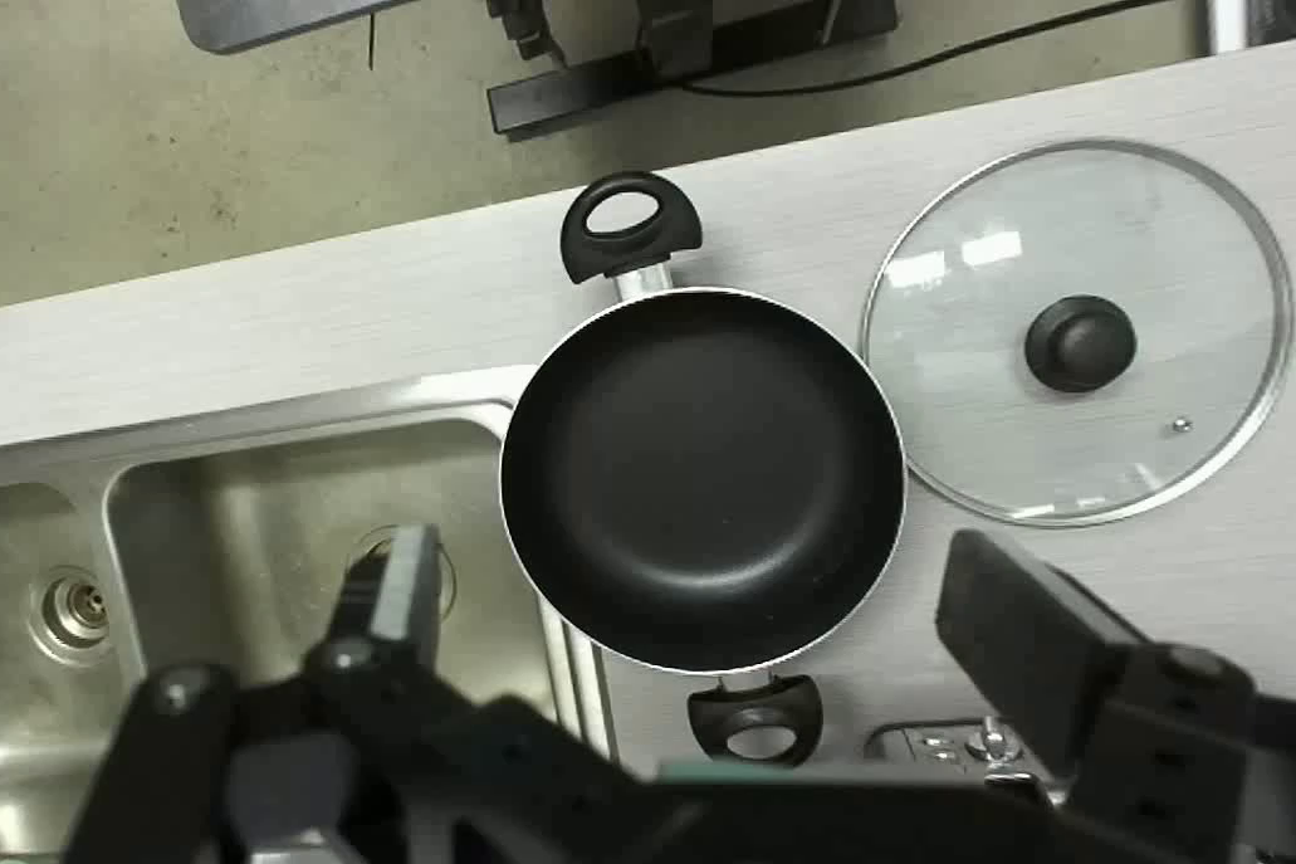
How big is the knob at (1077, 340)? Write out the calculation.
Physical size ~ 6.0 cm
Endpoints: (1057, 300), (1101, 387)
Apparent size = sqrt((1101 - 1057)**2 + (387 - 300)**2) = 97 px
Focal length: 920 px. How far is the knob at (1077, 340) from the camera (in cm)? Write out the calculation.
Distance = focal length * physical size / apparent size = 920 * 6.0 / 97 = 56.9 cm
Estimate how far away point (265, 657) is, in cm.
98.0
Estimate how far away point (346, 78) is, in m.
1.57
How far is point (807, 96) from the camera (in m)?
1.42
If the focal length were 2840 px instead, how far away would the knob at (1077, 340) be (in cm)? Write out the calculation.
Distance = focal length * physical size / apparent size = 2840 * 6.0 / 97 = 175.7 cm
